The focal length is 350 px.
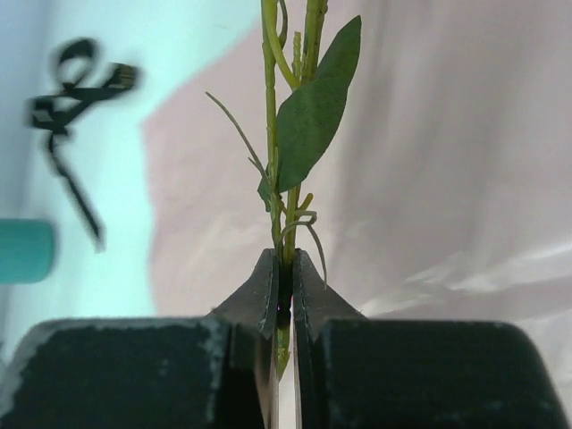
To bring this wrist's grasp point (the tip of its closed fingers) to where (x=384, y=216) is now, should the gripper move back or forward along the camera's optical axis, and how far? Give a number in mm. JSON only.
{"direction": "forward", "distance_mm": 84}

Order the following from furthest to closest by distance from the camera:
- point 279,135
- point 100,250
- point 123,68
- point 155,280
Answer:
1. point 100,250
2. point 123,68
3. point 155,280
4. point 279,135

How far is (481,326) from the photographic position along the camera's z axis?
34 mm

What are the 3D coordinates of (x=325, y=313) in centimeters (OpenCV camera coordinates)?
(0.8, 2.2, 8.0)

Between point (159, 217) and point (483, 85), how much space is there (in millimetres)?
316

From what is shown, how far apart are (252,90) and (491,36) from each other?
0.616 feet

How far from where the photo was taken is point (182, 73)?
378 millimetres

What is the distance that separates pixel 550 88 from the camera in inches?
7.30

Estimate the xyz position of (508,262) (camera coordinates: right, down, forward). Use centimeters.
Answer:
(12.0, 2.5, 19.0)

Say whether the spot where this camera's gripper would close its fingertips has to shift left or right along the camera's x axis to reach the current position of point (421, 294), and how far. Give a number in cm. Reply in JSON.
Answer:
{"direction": "right", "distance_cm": 8.3}

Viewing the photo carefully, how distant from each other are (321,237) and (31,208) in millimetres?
577

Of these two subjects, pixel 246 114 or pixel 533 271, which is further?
pixel 246 114

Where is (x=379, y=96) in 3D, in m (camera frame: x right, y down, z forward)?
(0.062, -0.084, 0.242)

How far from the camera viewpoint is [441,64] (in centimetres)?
21.9

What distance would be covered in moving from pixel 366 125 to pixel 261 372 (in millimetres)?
220

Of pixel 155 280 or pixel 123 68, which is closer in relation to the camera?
pixel 155 280

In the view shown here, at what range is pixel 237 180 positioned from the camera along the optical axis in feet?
1.031

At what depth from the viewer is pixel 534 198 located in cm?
18.6

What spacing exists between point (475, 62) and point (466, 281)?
131 mm

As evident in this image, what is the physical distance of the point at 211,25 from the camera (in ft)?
1.173

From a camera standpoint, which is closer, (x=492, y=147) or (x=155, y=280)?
(x=492, y=147)

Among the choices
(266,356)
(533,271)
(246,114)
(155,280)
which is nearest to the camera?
(266,356)

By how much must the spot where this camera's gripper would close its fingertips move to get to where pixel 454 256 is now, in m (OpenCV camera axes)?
(0.099, 0.006, 0.057)

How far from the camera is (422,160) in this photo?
22.2 centimetres

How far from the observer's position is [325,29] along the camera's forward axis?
0.273m

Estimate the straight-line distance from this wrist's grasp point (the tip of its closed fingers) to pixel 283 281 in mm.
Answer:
47

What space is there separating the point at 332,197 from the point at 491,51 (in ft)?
0.433
